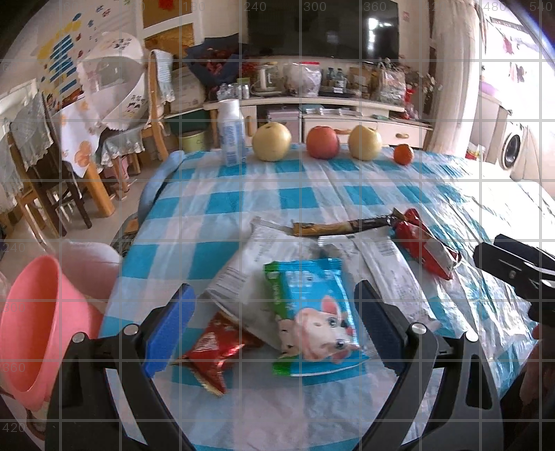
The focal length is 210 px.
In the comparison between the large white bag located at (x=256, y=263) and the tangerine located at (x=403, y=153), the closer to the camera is the large white bag.
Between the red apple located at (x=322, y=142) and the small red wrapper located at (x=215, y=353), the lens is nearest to the small red wrapper.
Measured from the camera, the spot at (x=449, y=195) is 326 millimetres away.
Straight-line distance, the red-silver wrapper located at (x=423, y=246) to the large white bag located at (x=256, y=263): 201 millimetres.
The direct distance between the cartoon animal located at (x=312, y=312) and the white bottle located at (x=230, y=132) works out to 345 millimetres.
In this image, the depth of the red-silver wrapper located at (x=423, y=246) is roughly 215 millimetres.
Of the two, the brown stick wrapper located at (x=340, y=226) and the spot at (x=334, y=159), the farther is the spot at (x=334, y=159).
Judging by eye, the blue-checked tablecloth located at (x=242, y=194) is 337 millimetres from the camera.
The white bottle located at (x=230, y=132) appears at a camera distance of 369 millimetres.
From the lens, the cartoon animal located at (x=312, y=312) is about 154 millimetres away.
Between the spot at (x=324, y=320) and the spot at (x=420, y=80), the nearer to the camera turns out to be the spot at (x=324, y=320).
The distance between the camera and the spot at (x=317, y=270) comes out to 188 millimetres.
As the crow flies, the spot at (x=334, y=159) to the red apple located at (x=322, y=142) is 49 millimetres.
